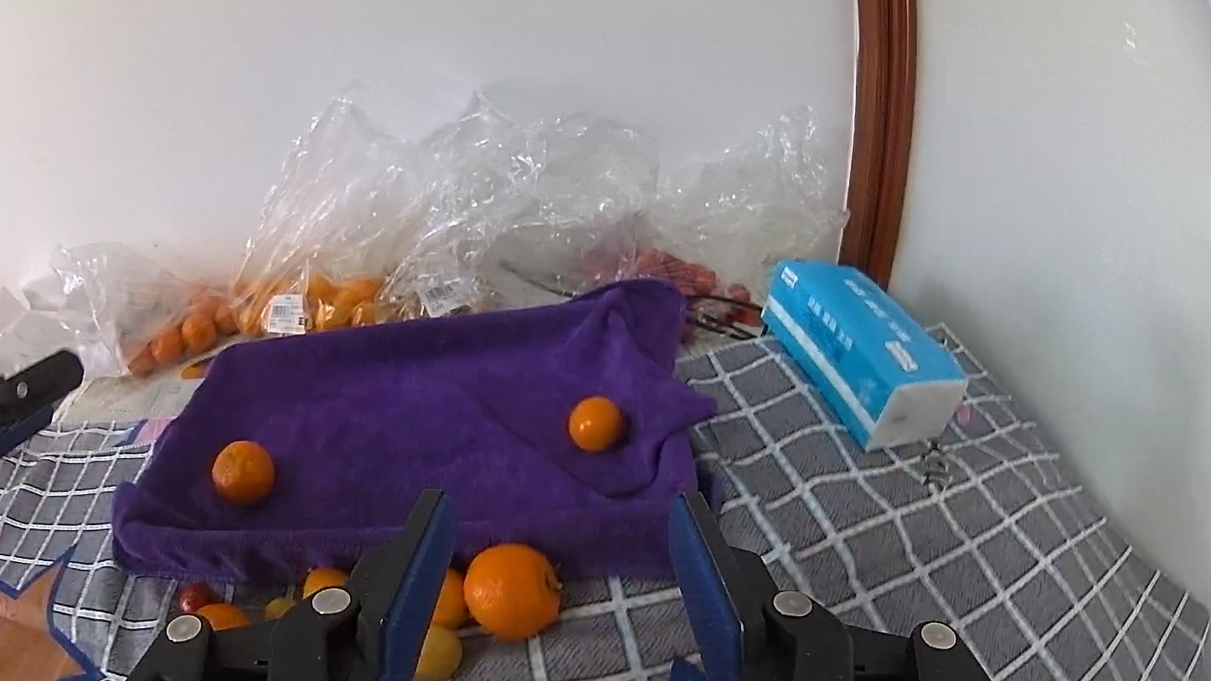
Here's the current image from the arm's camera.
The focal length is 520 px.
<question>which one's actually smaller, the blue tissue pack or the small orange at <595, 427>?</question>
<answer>small orange</answer>
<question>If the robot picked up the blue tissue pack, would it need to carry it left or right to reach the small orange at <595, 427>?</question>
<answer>left</answer>
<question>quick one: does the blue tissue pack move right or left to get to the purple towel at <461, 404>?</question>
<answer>left</answer>
